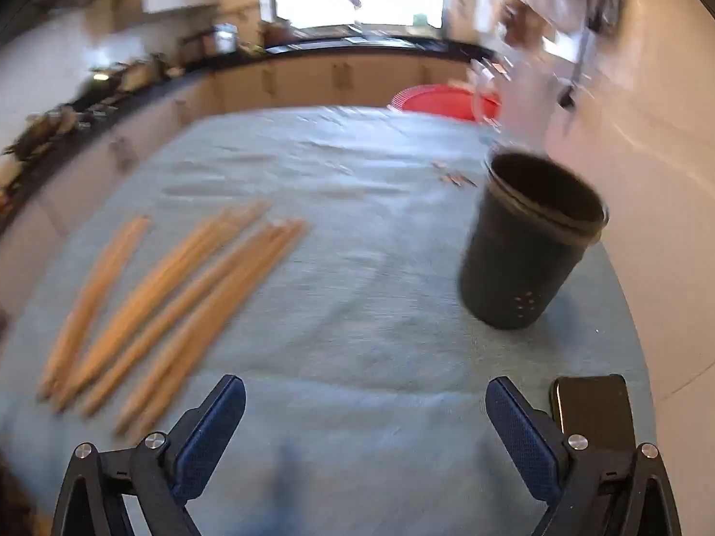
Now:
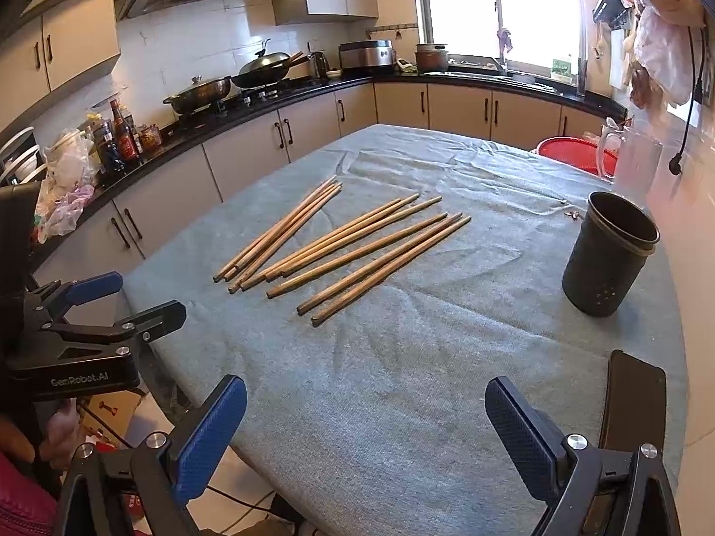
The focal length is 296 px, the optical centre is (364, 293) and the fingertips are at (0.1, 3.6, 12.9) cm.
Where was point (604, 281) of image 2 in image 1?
[527, 288]
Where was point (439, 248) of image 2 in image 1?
[268, 285]
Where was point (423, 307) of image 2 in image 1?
[258, 399]
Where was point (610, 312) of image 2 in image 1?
[535, 318]
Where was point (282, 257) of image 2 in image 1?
[88, 355]
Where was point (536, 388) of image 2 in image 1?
[451, 489]
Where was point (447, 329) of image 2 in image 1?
[298, 431]
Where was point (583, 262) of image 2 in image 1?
[490, 268]
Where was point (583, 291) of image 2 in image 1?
[495, 303]
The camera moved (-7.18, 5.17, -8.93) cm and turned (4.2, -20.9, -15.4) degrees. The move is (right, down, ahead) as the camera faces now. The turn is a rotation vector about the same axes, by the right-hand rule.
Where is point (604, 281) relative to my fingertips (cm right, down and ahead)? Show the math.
Same point in image 1: (527, 288)
Lens distortion: too large to triangulate
Estimated depth ≈ 20.0 cm
Right of the camera ≈ 21.5 cm
Down from the camera ≈ -1.1 cm
Offset = (right, down, depth) - fingertips = (21.5, -1.1, 20.0) - (0.1, 3.6, 12.9) = (21.4, -4.7, 7.1) cm
Is that point where the fingertips would close? no
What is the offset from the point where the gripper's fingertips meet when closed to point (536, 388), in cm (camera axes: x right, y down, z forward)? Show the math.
Same point in image 1: (451, 489)
Lens distortion: too large to triangulate
Estimated depth ≈ 19.0 cm
Right of the camera ≈ 13.2 cm
Down from the camera ≈ 7.3 cm
Offset = (right, down, depth) - fingertips = (13.2, 7.3, 19.0) - (0.1, 3.6, 12.9) = (13.1, 3.7, 6.1) cm
Is that point where the fingertips would close? no
